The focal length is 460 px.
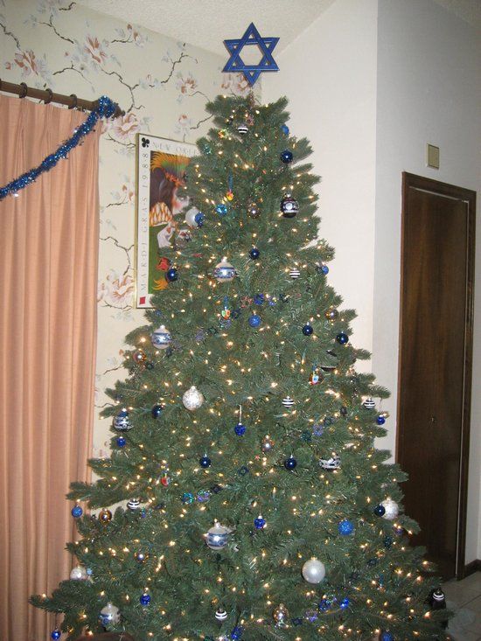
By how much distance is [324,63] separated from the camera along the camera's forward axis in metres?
2.45

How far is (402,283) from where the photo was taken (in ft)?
7.66

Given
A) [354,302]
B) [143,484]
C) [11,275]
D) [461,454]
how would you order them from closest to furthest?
[143,484] → [11,275] → [354,302] → [461,454]

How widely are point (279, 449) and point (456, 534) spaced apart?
1.87 m

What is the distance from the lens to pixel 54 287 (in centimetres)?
202

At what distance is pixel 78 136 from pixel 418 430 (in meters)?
2.22

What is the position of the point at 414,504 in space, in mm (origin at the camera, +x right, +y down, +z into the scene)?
(933, 987, 2465)

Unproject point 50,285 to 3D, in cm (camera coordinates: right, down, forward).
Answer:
(-83, -15, 199)

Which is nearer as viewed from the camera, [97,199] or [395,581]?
[395,581]

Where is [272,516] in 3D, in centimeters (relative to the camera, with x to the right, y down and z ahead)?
(10, 59, 139)

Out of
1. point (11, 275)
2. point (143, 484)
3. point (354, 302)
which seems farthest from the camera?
point (354, 302)

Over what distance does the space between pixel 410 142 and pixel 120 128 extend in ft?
4.81

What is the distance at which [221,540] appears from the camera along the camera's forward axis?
137 cm

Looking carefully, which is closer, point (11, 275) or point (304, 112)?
point (11, 275)

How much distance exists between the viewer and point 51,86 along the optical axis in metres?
2.04

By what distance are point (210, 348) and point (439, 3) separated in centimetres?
233

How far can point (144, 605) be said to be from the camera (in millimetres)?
1462

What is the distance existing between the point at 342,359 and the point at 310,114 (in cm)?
151

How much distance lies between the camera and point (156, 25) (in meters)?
2.31

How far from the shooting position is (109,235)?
2264 millimetres

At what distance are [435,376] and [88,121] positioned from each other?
2185 millimetres

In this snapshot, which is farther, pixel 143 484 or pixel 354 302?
pixel 354 302

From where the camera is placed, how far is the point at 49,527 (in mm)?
2018
